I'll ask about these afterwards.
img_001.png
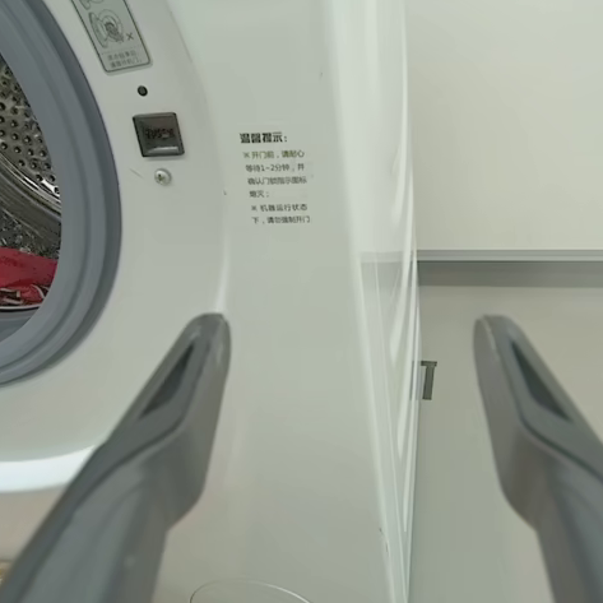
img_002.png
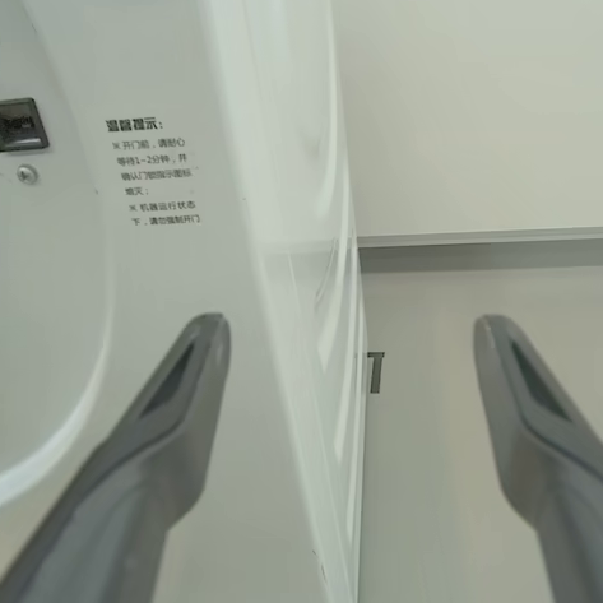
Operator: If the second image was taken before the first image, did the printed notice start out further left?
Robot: yes
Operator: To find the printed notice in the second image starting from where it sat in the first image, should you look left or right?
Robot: left
